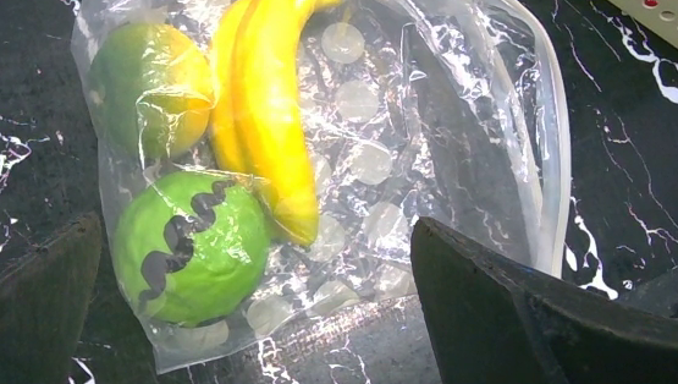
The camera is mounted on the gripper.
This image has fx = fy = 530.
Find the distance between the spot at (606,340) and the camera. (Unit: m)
0.072 meters

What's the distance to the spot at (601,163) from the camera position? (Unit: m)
0.392 meters

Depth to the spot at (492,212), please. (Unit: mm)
368 millimeters

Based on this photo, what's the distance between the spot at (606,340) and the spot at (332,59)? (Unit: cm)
30.1 centimeters

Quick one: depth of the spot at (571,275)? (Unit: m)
0.375 meters

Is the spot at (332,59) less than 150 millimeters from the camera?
No

